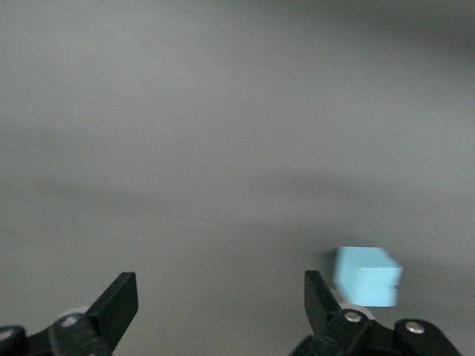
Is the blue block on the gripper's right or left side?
right
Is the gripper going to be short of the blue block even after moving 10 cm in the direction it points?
Yep.
